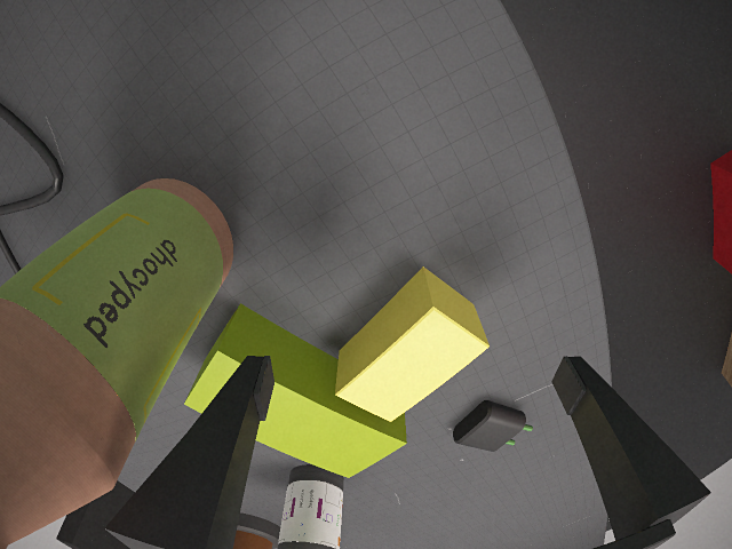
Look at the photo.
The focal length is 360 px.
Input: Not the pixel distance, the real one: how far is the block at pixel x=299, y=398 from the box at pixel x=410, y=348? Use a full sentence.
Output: Going straight from the block at pixel x=299, y=398 to the box at pixel x=410, y=348 covers 5.9 cm.
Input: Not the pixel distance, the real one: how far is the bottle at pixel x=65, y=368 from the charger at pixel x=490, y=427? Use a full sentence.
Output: Going straight from the bottle at pixel x=65, y=368 to the charger at pixel x=490, y=427 covers 22.5 cm.
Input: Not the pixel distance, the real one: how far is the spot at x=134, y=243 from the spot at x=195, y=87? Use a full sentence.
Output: Going straight from the spot at x=134, y=243 to the spot at x=195, y=87 covers 7.2 cm.
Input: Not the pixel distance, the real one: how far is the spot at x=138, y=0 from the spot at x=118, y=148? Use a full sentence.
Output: Going straight from the spot at x=138, y=0 to the spot at x=118, y=148 covers 7.1 cm.
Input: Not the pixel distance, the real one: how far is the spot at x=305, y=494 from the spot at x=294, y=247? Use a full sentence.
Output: Going straight from the spot at x=305, y=494 to the spot at x=294, y=247 covers 19.6 cm.
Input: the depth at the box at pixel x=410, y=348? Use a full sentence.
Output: The distance between the camera and the box at pixel x=410, y=348 comes out to 15.1 cm.
